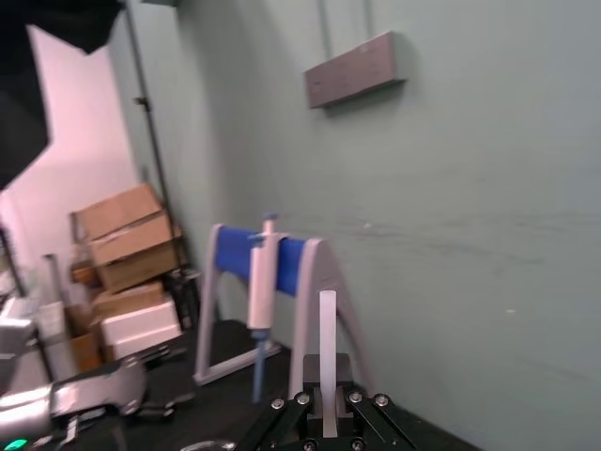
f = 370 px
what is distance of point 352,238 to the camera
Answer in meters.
0.908 meters.
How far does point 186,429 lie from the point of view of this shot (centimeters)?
53.7 centimeters.
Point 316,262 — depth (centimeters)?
41.6 centimeters.
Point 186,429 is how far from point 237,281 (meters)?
1.049 meters.
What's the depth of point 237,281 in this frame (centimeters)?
157.8 centimeters.
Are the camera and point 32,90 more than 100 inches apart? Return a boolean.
False
